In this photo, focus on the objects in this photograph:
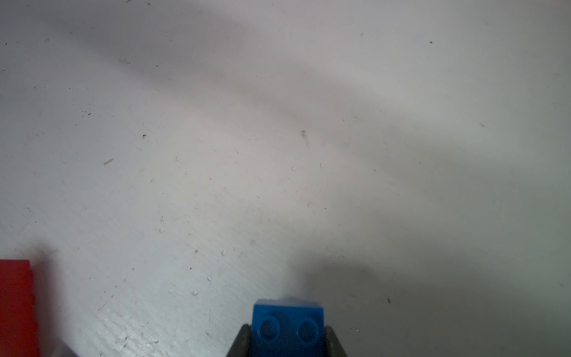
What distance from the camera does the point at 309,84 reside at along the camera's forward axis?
7.83 inches

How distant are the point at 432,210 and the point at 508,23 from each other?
0.825 feet

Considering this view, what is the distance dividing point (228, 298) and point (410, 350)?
12.6cm

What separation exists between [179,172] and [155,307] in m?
0.089

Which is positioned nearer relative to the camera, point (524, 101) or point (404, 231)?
point (404, 231)

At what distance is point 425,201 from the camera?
169 millimetres

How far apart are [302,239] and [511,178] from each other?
190 millimetres

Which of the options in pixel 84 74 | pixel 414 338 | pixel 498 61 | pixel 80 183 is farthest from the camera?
pixel 498 61

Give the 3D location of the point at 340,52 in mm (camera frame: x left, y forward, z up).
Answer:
(-57, 213, 122)

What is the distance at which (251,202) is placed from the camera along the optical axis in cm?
16.2

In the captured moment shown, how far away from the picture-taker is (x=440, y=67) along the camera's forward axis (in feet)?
0.702

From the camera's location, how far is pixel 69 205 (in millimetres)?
155

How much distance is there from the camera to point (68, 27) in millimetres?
206

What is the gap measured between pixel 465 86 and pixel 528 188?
104 millimetres

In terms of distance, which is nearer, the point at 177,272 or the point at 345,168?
the point at 177,272

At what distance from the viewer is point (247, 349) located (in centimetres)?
7.4

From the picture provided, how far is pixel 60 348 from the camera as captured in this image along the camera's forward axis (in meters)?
0.130

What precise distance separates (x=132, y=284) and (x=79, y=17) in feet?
0.835

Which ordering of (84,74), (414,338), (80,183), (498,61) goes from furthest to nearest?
1. (498,61)
2. (84,74)
3. (80,183)
4. (414,338)

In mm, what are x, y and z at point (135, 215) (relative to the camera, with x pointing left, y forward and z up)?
(112, 155, -25)

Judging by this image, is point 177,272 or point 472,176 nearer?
point 177,272

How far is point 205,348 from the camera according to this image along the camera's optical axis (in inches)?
5.24

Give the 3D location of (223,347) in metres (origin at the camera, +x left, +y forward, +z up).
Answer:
(0.040, 0.134, -0.101)
